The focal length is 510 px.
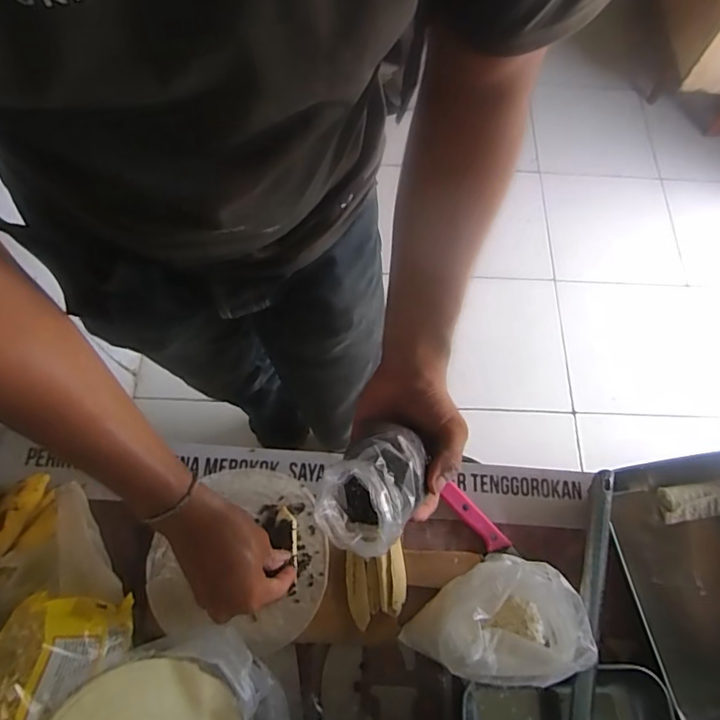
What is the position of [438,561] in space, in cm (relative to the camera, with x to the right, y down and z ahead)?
(8.5, 21.7, 54.4)

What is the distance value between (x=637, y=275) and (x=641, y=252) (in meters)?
0.084

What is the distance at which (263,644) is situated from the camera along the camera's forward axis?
504 millimetres

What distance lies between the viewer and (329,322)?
57.6 cm

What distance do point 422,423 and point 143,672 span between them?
0.325 m

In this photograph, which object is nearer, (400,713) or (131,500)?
(131,500)

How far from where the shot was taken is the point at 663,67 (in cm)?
166.9

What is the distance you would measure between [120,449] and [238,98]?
26.0 cm

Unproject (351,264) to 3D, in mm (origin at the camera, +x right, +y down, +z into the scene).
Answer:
(-9, -102, 539)

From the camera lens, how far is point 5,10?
0.574 ft

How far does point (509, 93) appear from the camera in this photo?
34.1 centimetres

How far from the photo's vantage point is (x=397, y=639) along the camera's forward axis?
20.50 inches

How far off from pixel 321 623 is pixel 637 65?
80.46 inches

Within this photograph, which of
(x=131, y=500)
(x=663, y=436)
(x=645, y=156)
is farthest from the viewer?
(x=645, y=156)

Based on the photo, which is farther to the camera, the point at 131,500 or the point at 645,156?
the point at 645,156

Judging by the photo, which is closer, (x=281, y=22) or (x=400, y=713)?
(x=281, y=22)

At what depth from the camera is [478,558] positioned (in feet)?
1.807

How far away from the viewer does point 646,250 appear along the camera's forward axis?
165.9 centimetres

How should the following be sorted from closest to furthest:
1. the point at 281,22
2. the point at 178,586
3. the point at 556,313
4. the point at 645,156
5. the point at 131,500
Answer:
1. the point at 281,22
2. the point at 131,500
3. the point at 178,586
4. the point at 556,313
5. the point at 645,156

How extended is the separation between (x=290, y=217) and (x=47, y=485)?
0.403 meters

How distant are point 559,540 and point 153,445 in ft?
1.447

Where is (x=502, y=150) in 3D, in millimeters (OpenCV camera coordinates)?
(101, -148, 358)

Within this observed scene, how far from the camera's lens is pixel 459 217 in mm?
386
